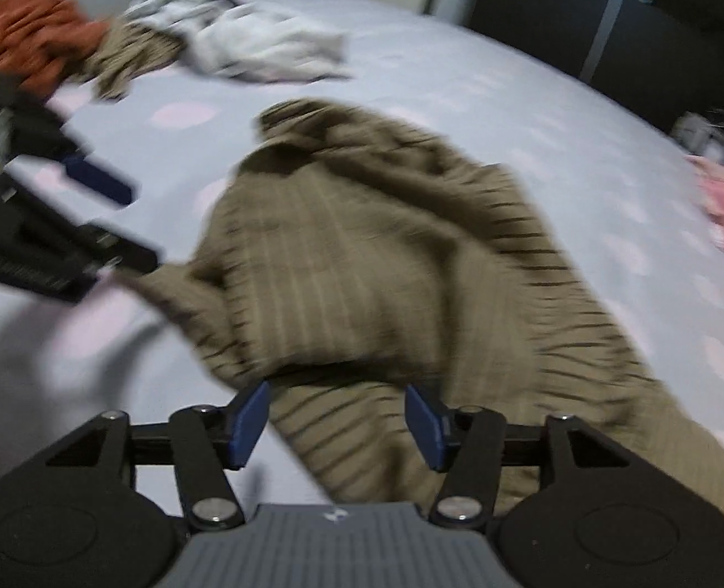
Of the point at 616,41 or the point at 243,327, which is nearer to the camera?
the point at 243,327

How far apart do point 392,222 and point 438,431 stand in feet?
0.58

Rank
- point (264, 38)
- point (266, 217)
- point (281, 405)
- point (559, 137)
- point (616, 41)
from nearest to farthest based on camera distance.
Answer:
point (281, 405) < point (266, 217) < point (264, 38) < point (559, 137) < point (616, 41)

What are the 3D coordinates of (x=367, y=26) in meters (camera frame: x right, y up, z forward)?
(0.022, 0.696, 0.924)

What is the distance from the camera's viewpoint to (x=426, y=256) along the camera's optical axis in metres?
0.24

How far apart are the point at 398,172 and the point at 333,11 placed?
1.05 meters

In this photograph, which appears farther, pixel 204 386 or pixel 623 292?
pixel 623 292

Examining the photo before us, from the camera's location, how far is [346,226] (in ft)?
0.82

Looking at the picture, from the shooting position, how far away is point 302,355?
207 millimetres

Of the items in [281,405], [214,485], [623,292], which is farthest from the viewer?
[623,292]

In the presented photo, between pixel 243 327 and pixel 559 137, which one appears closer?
pixel 243 327

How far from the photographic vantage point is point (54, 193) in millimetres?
284

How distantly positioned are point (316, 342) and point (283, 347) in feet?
0.06

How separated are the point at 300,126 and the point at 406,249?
131 mm

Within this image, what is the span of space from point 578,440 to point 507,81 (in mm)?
956

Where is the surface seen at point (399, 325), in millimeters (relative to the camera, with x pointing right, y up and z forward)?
(20, -16, 218)

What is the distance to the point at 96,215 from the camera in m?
0.28

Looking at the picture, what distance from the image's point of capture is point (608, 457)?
0.229ft

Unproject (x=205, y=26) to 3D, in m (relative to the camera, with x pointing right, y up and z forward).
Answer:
(-0.221, 0.388, 0.480)

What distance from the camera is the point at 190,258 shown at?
25.6 centimetres

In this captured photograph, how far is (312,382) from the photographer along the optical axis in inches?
8.46

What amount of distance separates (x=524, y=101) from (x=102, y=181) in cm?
80.1

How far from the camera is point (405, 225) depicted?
25.0cm
